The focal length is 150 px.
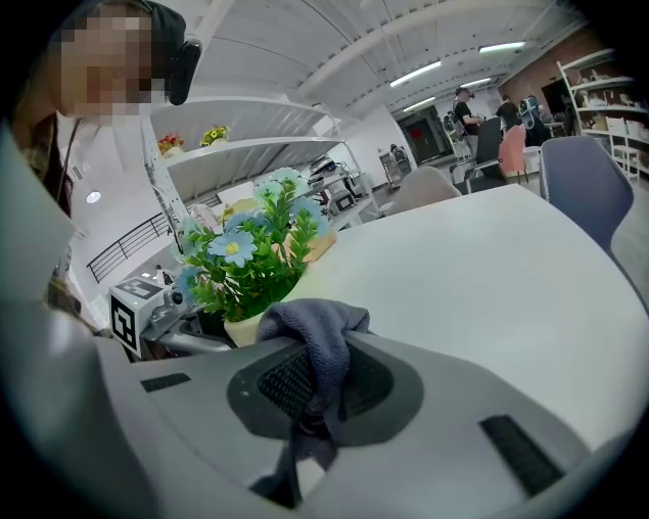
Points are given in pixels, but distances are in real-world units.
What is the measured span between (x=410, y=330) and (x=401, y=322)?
0.013 metres

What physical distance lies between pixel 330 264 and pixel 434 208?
27.2 cm

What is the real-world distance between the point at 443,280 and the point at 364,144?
230.78 inches

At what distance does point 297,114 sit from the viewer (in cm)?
129.2

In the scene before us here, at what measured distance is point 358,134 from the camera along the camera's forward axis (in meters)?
4.235

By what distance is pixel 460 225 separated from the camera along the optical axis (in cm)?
20.4

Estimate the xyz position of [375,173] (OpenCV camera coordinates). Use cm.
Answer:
(177.0, -301.5, 479.7)

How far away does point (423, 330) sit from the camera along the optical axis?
0.384 feet

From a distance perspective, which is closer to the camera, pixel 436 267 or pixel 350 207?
pixel 436 267

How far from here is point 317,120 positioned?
1.587m

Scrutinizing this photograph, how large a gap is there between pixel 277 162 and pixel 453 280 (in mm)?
1707

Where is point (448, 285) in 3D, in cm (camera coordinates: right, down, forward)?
(13.3, 2.9, 13.8)

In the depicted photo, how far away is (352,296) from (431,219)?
0.768 ft

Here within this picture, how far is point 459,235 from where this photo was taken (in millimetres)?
188

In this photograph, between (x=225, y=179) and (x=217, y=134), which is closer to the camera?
(x=217, y=134)

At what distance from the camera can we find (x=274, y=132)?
56.65 inches

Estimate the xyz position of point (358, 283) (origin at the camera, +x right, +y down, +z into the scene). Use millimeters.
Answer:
(50, 36, 225)

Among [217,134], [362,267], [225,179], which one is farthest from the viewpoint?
[225,179]

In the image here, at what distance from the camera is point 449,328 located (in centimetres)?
10.4

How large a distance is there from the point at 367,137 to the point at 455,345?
5.935m

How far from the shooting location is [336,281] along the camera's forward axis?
0.258 meters

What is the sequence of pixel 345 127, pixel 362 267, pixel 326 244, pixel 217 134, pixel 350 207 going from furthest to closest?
pixel 345 127, pixel 350 207, pixel 217 134, pixel 326 244, pixel 362 267

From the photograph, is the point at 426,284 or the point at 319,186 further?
the point at 319,186
